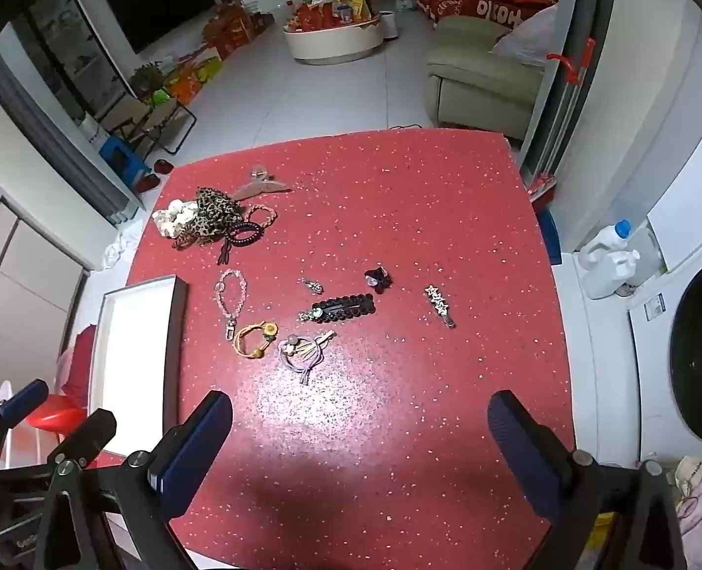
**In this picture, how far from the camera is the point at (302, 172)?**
About 52.9 cm.

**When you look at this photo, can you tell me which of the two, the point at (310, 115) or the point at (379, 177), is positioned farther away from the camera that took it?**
The point at (310, 115).

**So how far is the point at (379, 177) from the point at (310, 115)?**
About 138.2 cm.

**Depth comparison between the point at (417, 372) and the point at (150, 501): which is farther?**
The point at (417, 372).

